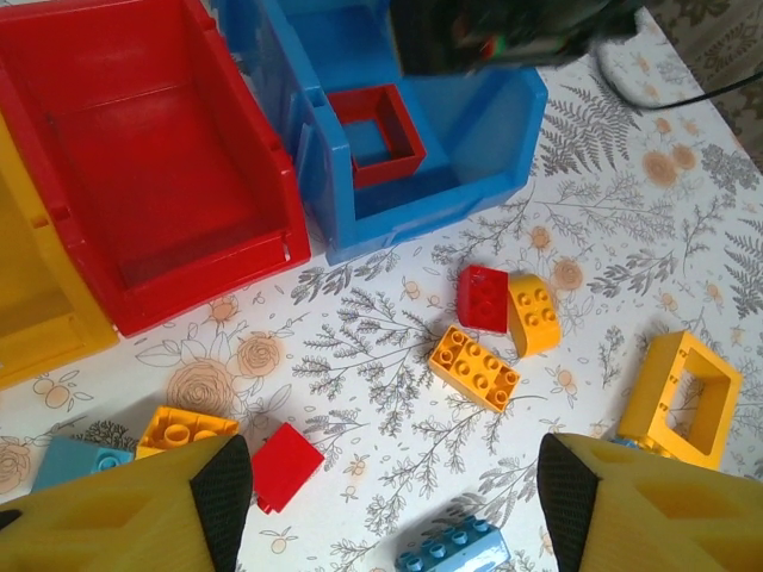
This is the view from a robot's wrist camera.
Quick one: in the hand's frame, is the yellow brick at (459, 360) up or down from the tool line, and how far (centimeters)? down by 11.5 cm
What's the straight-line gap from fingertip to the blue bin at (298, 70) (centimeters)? 21.8 cm
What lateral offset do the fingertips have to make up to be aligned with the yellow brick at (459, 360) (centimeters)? right by 4.9 cm
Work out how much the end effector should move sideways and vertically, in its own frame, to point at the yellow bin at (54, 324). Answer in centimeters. left by 17.3 cm, down by 4.9 cm
